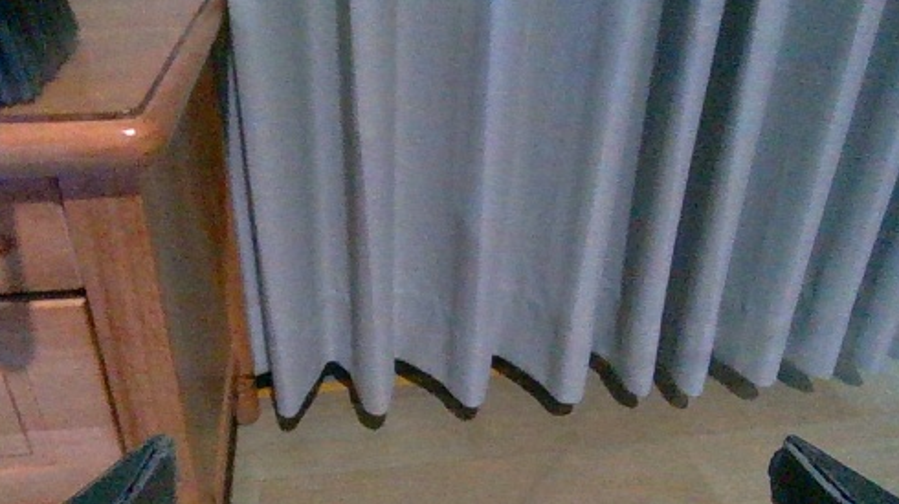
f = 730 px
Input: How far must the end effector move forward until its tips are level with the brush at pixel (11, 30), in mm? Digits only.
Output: 325
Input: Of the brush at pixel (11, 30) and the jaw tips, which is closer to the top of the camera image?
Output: the brush at pixel (11, 30)
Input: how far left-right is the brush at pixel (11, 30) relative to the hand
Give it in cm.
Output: left: 21.8
